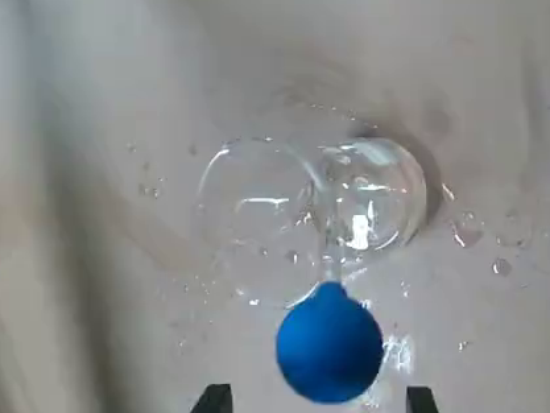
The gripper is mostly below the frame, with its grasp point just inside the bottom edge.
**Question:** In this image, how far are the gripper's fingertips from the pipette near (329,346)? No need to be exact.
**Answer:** 2 cm.

